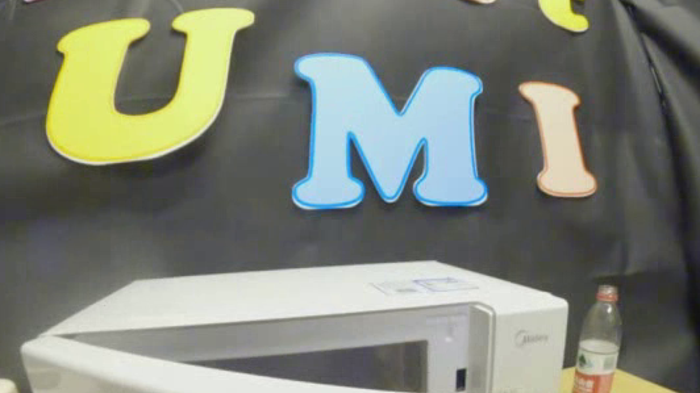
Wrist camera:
Measured from the camera, point column 129, row 118 is 0.596 metres away.
From the lens, point column 441, row 87 is about 0.786 metres away.
In terms of distance to the camera, between point column 532, row 40 and point column 108, row 389 the larger belongs to point column 532, row 40.
Of point column 153, row 196 and point column 679, row 304, the one in front from the camera's view is point column 153, row 196.
The Euclidean distance from point column 104, row 121 to point column 108, row 389 measures 0.553 metres.
In camera coordinates, point column 104, row 121 has a depth of 0.581 metres.
The segment joining point column 153, row 196 and point column 441, row 87 has a length of 0.553 metres.
Point column 129, row 118 and point column 679, row 304 sit about 1.290 metres from each other.
